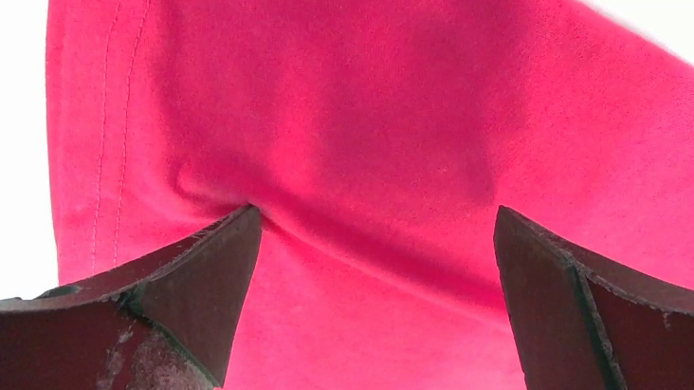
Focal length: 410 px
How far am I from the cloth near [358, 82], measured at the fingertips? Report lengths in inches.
Distance from the claw tips to the cloth is estimated at 1.9 inches.
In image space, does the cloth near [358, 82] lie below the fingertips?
No.
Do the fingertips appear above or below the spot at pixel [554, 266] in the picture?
In the picture, the fingertips are above the spot at pixel [554, 266].
